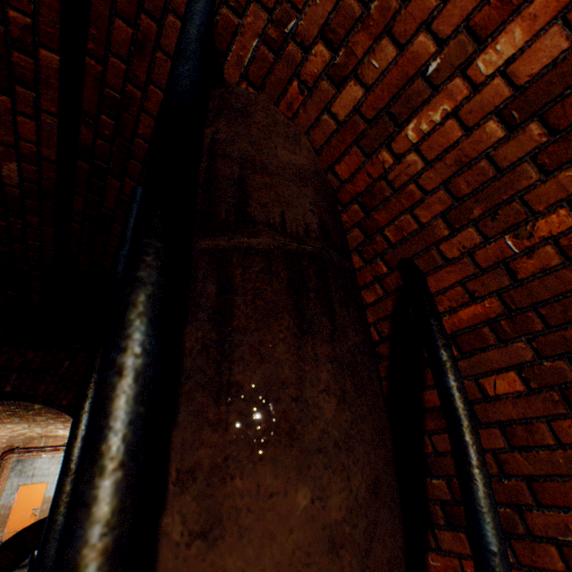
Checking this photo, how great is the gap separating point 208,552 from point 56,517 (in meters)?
0.94

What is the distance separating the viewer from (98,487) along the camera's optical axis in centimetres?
39

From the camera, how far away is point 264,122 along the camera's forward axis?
1237 millimetres

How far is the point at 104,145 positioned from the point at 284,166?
1.20 meters

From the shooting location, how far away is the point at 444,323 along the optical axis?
4.11ft

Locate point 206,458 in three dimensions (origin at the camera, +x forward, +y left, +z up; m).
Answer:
(0.65, 0.18, -0.39)

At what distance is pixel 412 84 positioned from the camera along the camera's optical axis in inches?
41.1

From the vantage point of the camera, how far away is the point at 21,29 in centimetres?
115

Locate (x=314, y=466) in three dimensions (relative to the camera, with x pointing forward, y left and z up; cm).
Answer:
(67, -7, -42)

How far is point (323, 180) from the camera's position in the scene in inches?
52.0

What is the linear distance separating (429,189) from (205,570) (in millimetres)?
1344

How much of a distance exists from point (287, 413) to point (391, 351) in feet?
3.04

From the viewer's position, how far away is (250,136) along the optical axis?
47.1 inches

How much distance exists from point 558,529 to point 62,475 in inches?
72.1

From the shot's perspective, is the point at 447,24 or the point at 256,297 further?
the point at 447,24

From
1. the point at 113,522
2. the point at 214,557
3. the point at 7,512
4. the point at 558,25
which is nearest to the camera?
the point at 113,522

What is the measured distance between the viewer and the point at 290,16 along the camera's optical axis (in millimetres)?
1079

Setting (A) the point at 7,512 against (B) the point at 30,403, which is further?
(A) the point at 7,512

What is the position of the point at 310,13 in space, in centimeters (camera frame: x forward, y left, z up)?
(105, -9, 100)

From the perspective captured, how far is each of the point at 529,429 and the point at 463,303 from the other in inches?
19.9

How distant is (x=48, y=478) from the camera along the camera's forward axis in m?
13.8

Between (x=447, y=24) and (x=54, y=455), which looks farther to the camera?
(x=54, y=455)

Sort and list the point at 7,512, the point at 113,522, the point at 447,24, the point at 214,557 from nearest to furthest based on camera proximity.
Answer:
1. the point at 113,522
2. the point at 214,557
3. the point at 447,24
4. the point at 7,512
